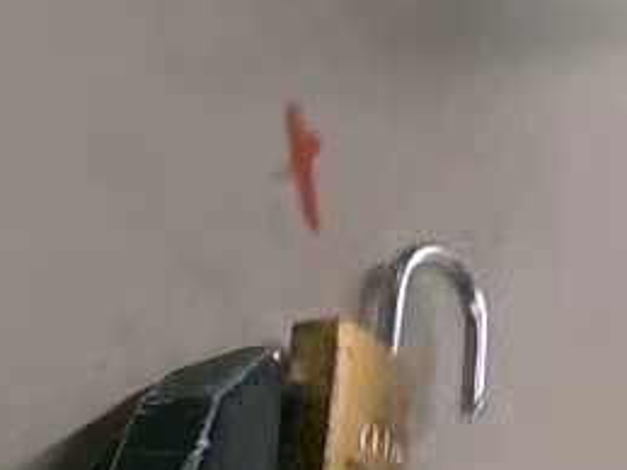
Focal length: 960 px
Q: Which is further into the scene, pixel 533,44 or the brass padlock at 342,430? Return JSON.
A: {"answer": "pixel 533,44"}
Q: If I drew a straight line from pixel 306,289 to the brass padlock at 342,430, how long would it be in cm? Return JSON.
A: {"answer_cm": 2.0}
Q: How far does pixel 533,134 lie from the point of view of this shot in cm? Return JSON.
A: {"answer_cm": 20.0}
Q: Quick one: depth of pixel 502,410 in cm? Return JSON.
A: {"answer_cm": 16.1}
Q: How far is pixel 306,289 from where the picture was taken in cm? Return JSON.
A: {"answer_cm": 12.4}
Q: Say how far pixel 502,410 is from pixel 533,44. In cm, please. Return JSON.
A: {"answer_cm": 8.8}
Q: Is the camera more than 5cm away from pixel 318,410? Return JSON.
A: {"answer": true}
